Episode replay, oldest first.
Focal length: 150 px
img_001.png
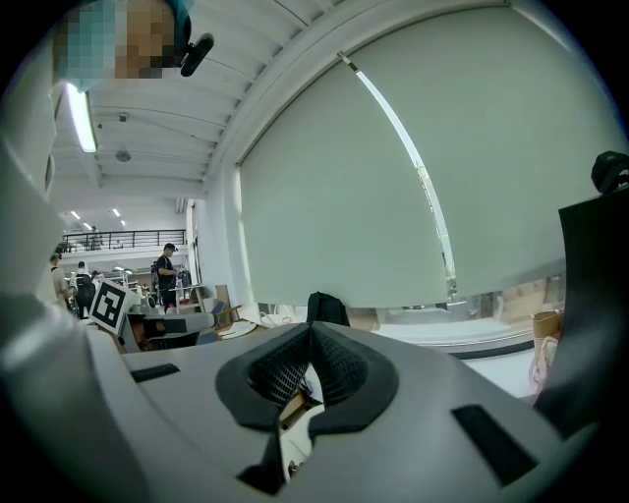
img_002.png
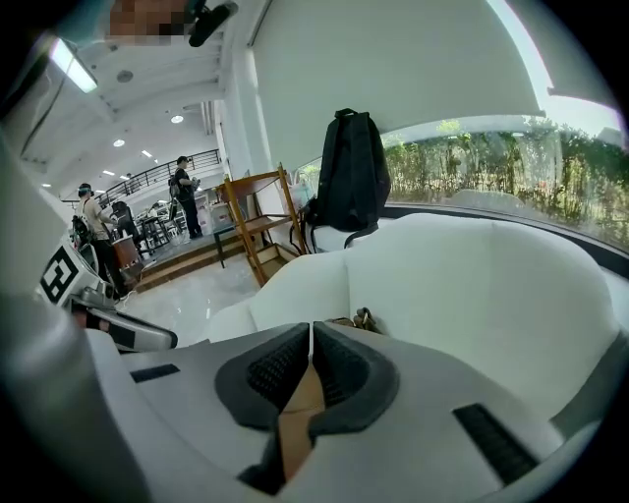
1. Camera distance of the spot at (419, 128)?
35 centimetres
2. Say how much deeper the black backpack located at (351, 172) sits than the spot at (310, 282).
19 centimetres
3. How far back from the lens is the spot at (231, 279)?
125 centimetres
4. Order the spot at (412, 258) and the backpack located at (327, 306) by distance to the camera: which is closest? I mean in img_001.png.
the spot at (412, 258)
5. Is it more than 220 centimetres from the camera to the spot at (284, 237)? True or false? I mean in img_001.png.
false
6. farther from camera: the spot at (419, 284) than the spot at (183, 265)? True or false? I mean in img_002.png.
false
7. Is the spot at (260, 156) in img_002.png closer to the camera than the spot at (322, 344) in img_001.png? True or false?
false
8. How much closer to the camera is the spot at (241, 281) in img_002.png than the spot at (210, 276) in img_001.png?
106 centimetres
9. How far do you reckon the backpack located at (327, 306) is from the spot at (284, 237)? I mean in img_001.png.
63 centimetres
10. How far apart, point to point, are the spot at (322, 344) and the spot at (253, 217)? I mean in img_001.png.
159 centimetres
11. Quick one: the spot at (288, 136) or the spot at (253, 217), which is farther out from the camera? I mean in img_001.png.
the spot at (253, 217)
